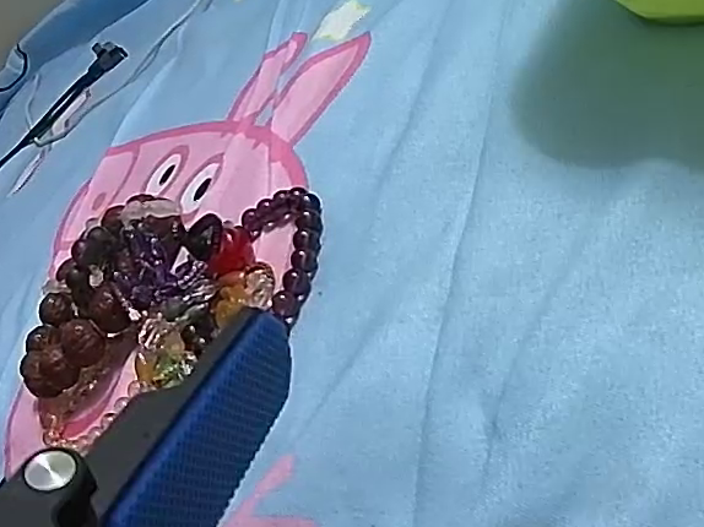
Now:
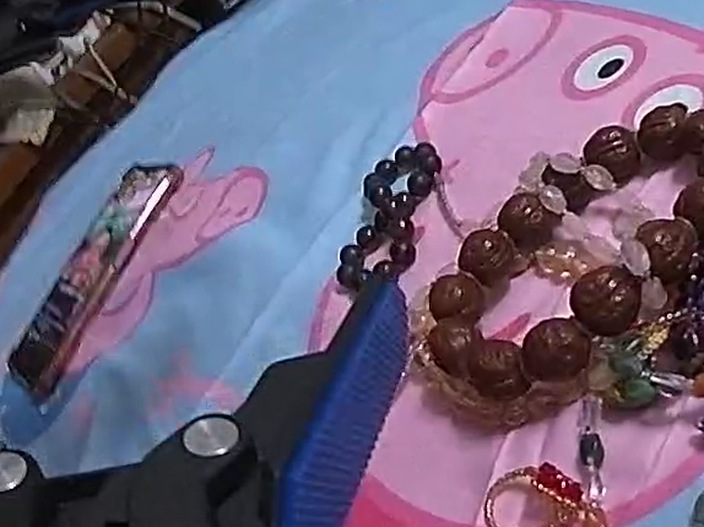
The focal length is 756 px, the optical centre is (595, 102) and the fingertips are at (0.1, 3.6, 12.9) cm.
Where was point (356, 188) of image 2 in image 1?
[19, 339]
